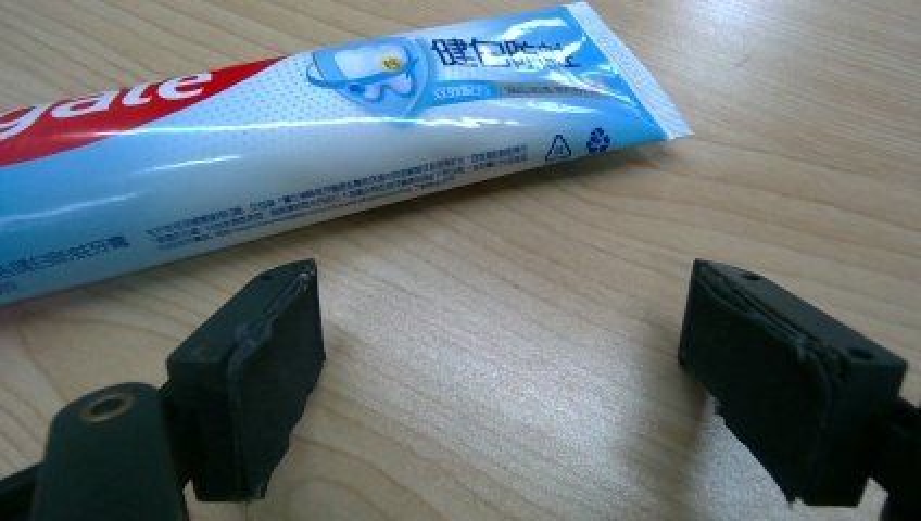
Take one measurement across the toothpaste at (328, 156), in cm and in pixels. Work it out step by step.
Actual span ≈ 3.8 cm
Endpoints: (304, 54), (343, 214)
Span in the image = √((343 − 304)² + (214 − 54)²) = 165 px
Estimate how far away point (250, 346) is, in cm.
6.2
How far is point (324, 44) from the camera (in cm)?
15.5
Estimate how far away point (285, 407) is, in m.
0.073
